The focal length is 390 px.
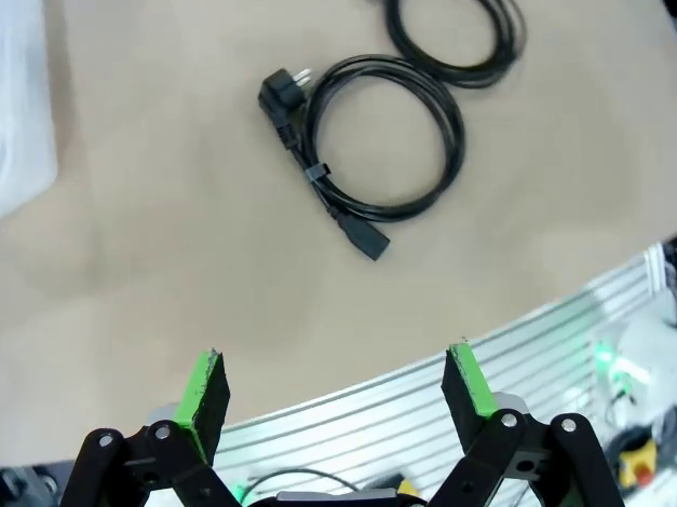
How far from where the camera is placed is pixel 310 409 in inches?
20.07

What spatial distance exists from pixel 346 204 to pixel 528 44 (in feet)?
0.941

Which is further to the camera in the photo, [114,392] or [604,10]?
[604,10]

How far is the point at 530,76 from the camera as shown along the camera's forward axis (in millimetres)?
364

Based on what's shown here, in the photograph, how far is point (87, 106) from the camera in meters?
0.309

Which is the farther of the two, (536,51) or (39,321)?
(536,51)

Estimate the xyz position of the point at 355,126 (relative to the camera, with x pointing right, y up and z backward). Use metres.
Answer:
(0.016, 0.116, -0.343)

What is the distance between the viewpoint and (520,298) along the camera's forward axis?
37.4 centimetres

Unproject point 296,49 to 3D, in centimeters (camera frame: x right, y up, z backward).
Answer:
(-3.9, 19.3, -33.2)

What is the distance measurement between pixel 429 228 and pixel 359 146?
0.326 ft

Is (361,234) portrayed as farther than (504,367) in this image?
No

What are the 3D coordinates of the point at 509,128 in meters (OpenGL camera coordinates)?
(0.176, 0.129, -0.363)

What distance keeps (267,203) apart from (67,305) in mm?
226

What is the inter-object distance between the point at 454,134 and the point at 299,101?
0.482ft

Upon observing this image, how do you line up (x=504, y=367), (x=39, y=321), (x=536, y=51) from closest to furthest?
1. (x=39, y=321)
2. (x=536, y=51)
3. (x=504, y=367)

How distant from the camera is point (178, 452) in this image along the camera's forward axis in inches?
3.26

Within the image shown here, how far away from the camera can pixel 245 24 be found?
324 millimetres

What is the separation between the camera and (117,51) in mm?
309

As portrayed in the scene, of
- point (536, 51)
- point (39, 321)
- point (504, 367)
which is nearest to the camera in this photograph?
point (39, 321)

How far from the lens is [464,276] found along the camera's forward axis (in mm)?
364

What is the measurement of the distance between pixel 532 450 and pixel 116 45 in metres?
0.440

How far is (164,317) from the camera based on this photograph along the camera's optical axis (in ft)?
1.088

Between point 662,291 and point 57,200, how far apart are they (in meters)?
0.933
